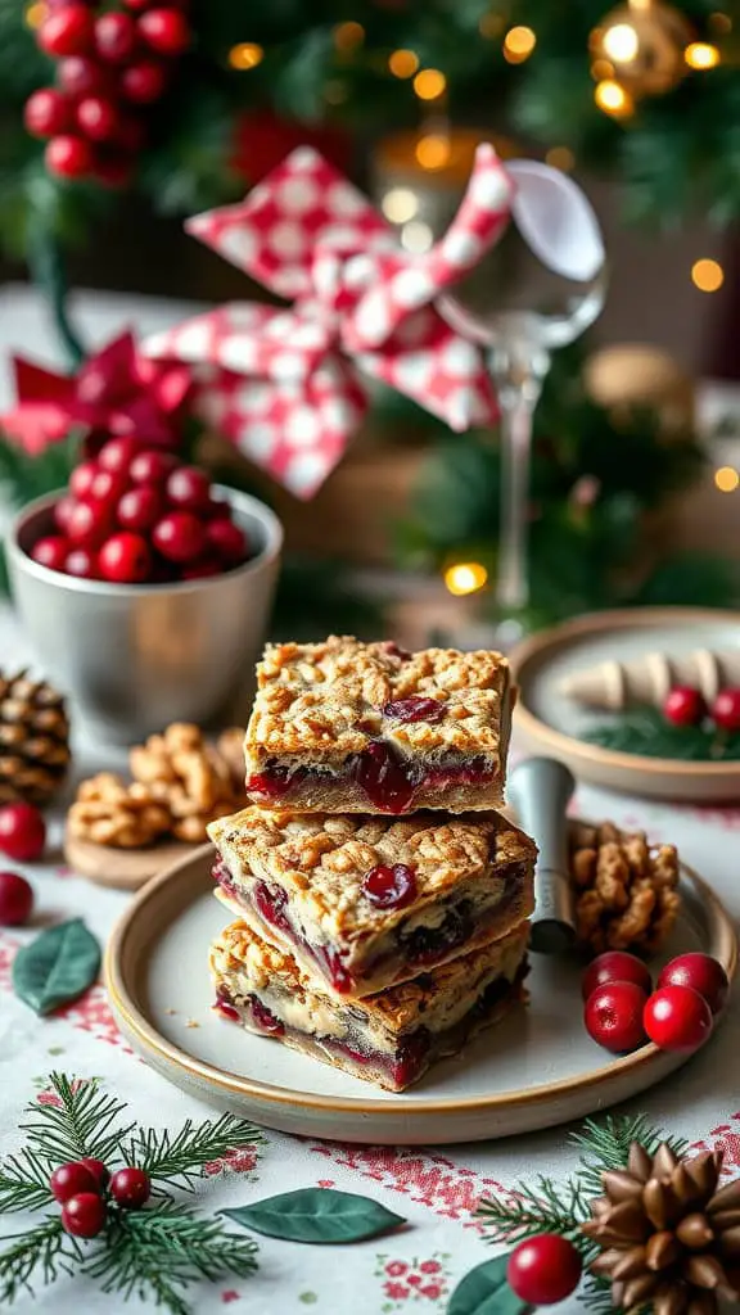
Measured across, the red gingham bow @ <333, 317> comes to 0.16 m.
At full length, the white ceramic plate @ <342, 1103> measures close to 0.17 m.
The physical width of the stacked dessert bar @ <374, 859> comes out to 0.09 m.
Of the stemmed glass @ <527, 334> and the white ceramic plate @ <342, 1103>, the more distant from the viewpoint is the stemmed glass.
